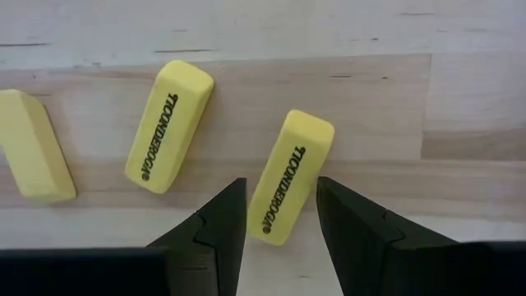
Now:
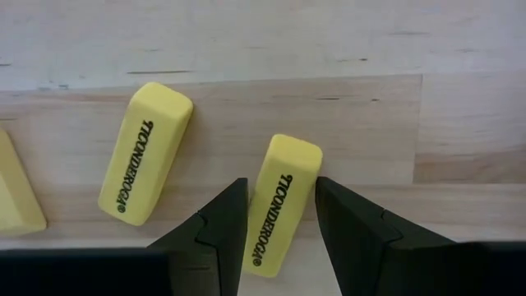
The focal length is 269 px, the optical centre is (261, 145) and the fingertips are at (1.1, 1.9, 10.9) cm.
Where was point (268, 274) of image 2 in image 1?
[277, 242]
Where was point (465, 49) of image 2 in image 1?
[471, 30]
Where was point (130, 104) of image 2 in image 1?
[156, 80]
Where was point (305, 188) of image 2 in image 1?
[316, 162]
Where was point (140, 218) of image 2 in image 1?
[162, 186]
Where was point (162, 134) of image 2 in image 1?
[185, 107]
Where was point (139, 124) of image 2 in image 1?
[164, 97]
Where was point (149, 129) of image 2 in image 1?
[173, 102]
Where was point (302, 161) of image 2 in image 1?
[315, 136]
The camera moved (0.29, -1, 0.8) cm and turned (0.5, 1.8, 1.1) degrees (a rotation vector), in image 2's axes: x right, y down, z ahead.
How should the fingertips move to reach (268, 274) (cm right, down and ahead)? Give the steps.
Same point in image 1: (277, 242)
Lens distortion: small
Corrected for the turn = (277, 242) rotated by (-0.5, -1.8, -1.1) degrees = (270, 244)
Disparity in y = 244 - 274 = -30 px
Pixels from centre = 244 - 145 = 99 px
Depth = (focal length * move down - pixels from centre * move ahead) / disparity = (269 * (-1) - 99 * 0.8) / (-30) = (-269 - 79.2) / (-30) = -348.2 / (-30) = 11.6 cm
Right of the camera = (x - centre x) * depth / focal length = (268 - 261) * 11.6 / 269 = 0.3 cm
Down from the camera = (y - centre y) * depth / focal length = (274 - 145) * 11.6 / 269 = 5.6 cm
Offset = (right, down, depth) - fingertips = (0.3, 5.6, 11.6) - (1.1, 1.9, 10.9) = (-0.8, 3.7, 0.7) cm
Between the fingers? no
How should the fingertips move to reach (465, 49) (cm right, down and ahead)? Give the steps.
Same point in image 1: (471, 30)
Lens distortion: small
Corrected for the turn = (471, 30) rotated by (-0.5, -1.8, -1.1) degrees = (455, 32)
Disparity in y = 32 - 49 = -17 px
Pixels from centre = 32 - 145 = -113 px
Depth = (focal length * move down - pixels from centre * move ahead) / disparity = (269 * (-1) - (-113) * 0.8) / (-17) = (-269 - (-90.4)) / (-17) = -178.6 / (-17) = 10.5 cm
Right of the camera = (x - centre x) * depth / focal length = (465 - 261) * 10.5 / 269 = 8.0 cm
Down from the camera = (y - centre y) * depth / focal length = (49 - 145) * 10.5 / 269 = -3.7 cm
Offset = (right, down, depth) - fingertips = (8.0, -3.7, 10.5) - (1.1, 1.9, 10.9) = (6.9, -5.6, -0.4) cm
Between the fingers? no
